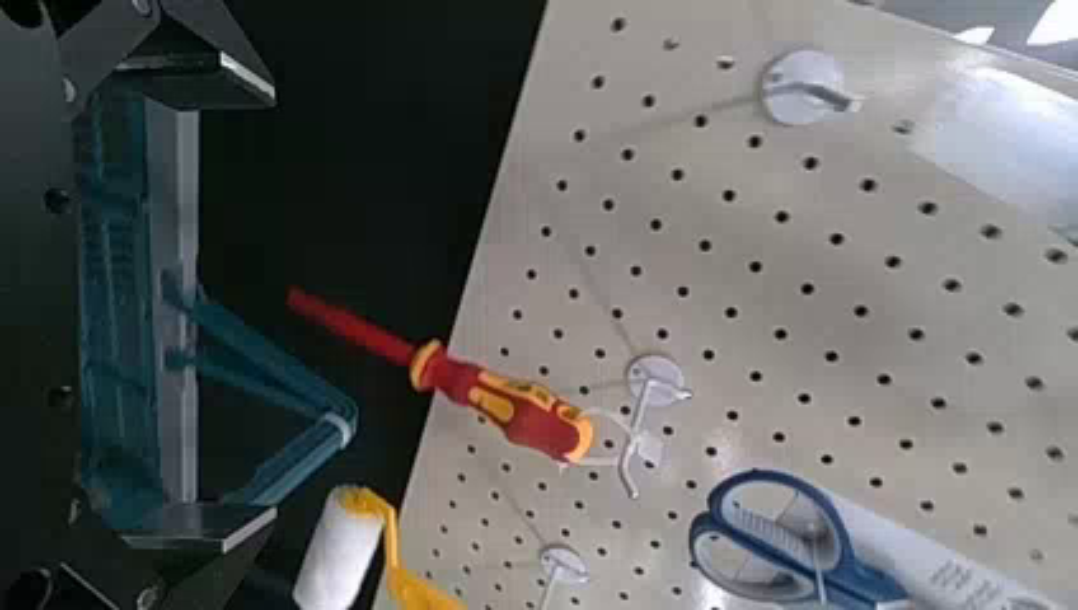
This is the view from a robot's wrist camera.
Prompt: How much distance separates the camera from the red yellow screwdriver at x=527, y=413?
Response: 27.3 cm

